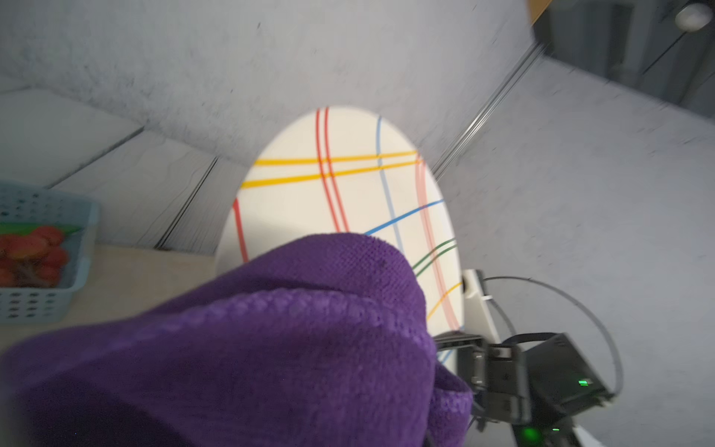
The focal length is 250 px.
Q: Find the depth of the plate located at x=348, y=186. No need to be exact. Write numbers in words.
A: Sixteen centimetres
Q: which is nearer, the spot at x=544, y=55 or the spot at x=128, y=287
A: The spot at x=128, y=287
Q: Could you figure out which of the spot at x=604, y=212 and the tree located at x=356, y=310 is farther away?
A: Not in the image
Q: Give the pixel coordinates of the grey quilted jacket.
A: Grey quilted jacket not visible
